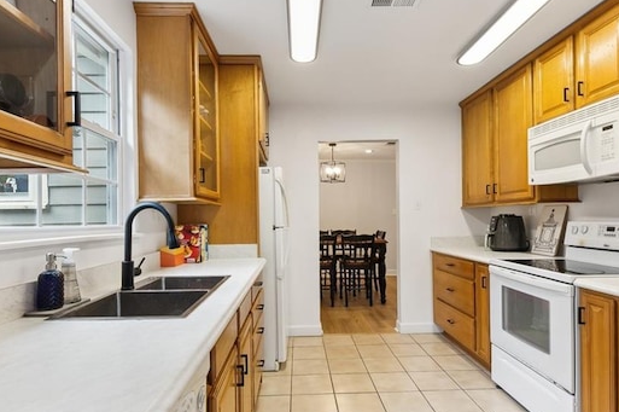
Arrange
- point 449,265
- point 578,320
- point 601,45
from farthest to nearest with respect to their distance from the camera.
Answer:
point 449,265 → point 601,45 → point 578,320

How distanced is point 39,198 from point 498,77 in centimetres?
339

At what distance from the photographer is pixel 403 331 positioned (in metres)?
3.91

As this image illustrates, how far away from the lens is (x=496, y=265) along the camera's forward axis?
2656 mm

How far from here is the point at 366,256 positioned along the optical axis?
550 cm

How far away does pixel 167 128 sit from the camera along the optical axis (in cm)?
218

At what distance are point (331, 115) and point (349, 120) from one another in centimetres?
20

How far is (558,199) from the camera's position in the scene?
2.77 meters

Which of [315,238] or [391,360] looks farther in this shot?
[315,238]

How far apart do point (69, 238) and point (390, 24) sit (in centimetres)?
209

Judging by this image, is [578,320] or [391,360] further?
[391,360]

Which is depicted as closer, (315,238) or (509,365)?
(509,365)

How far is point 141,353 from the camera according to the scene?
856 millimetres

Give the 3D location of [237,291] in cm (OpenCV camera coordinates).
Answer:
(-31, 37, 159)

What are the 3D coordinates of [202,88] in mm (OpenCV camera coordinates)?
(-711, -769, 2513)

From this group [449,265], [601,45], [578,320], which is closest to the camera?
[578,320]

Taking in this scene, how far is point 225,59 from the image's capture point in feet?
9.35

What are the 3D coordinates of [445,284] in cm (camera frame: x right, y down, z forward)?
(130, 75, 358)

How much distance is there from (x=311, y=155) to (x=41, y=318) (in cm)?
303

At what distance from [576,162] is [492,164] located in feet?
3.52

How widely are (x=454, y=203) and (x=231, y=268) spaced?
2675 mm

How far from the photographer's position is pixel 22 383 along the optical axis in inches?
27.8

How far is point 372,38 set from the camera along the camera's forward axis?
8.28ft
